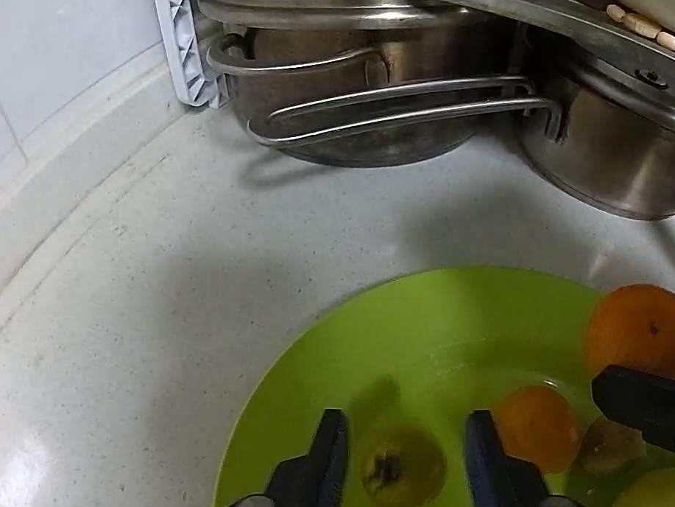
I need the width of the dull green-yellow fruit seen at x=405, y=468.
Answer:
2.9 centimetres
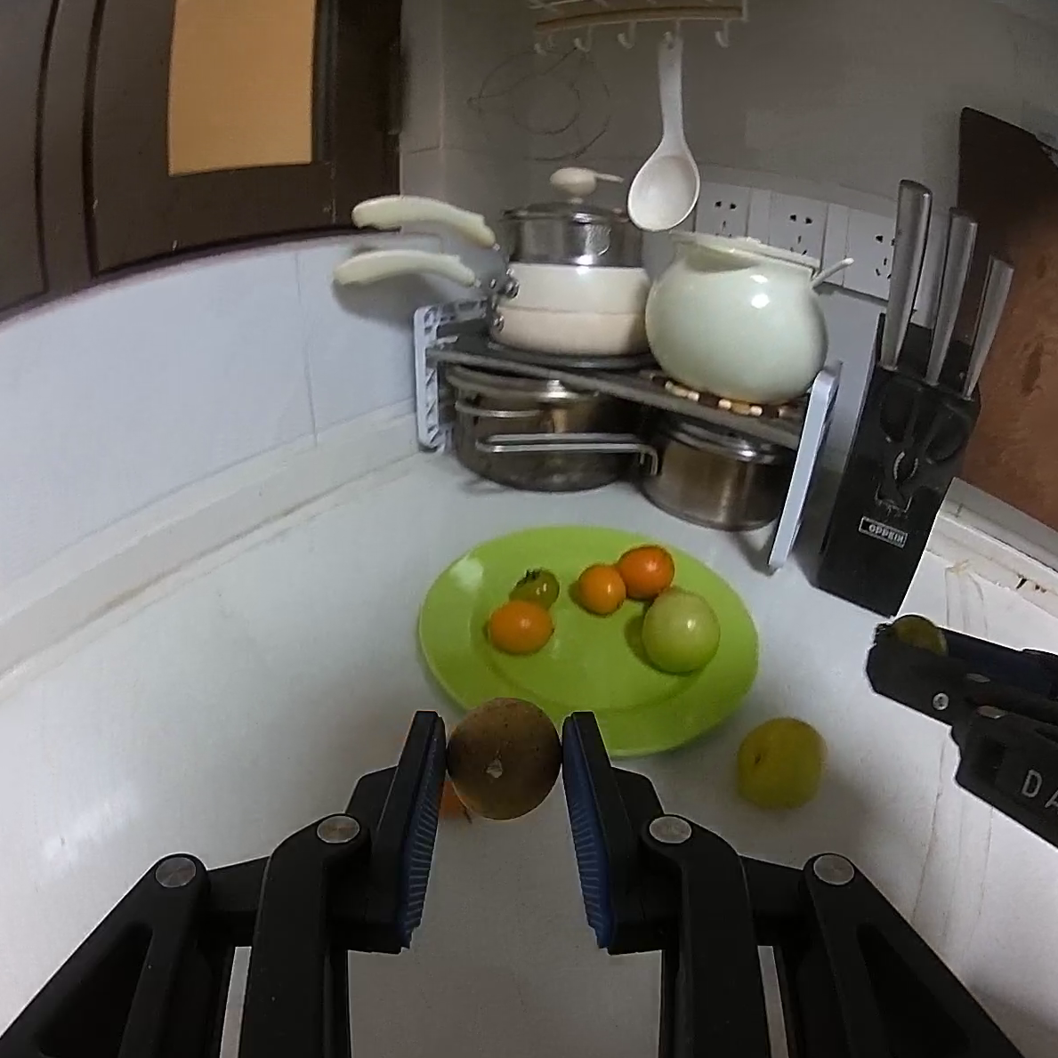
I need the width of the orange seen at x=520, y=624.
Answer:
4.0 centimetres
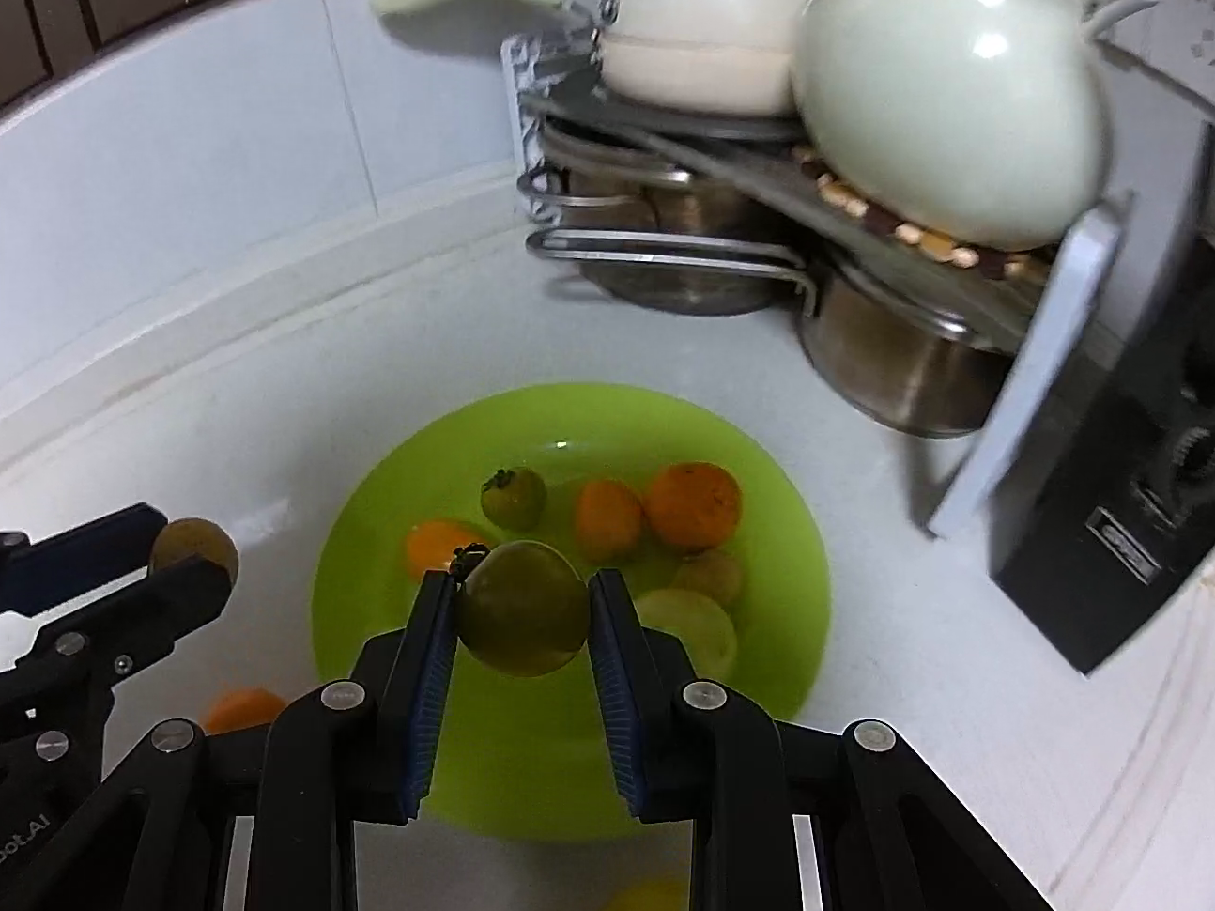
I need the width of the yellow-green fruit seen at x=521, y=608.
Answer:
2.7 centimetres
